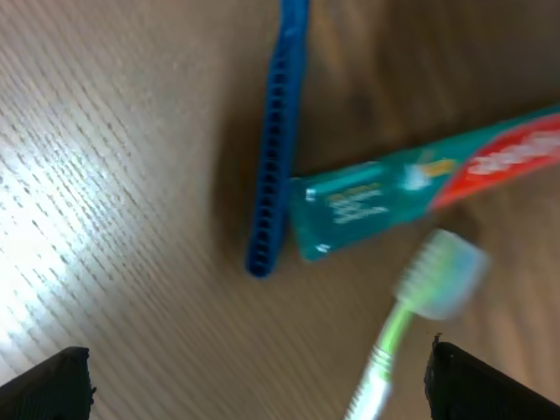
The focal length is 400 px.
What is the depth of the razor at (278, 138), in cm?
15.8
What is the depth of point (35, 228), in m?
0.160
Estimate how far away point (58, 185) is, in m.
0.156
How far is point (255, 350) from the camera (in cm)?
18.5
